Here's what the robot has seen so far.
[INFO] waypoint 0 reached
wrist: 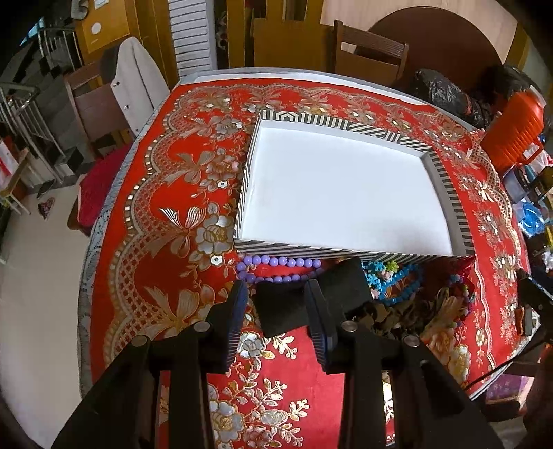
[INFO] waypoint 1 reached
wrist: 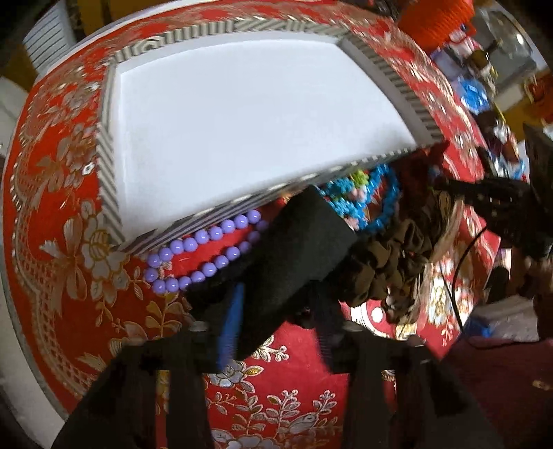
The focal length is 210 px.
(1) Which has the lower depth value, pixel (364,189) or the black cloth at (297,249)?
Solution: the black cloth at (297,249)
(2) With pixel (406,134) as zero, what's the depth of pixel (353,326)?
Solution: -129mm
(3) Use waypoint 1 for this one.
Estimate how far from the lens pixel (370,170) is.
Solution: 174mm
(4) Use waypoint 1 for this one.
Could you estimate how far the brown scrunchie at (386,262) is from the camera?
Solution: 125mm
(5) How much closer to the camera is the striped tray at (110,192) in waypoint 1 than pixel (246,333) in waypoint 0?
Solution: 86mm
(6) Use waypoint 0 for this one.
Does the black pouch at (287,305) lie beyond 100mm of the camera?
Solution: yes
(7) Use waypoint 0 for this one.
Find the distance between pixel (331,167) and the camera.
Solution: 291mm
